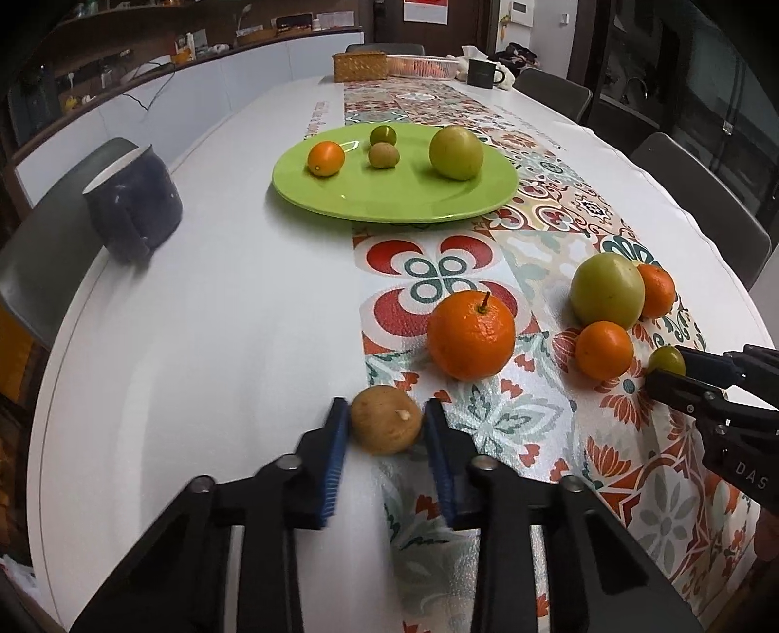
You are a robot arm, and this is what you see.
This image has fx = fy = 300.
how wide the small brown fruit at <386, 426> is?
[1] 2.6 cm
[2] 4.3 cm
[1]
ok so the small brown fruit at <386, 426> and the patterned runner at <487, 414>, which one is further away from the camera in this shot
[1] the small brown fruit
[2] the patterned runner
[2]
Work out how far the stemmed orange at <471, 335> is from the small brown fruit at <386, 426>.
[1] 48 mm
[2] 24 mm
[1]
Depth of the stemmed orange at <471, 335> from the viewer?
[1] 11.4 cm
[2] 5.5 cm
[1]
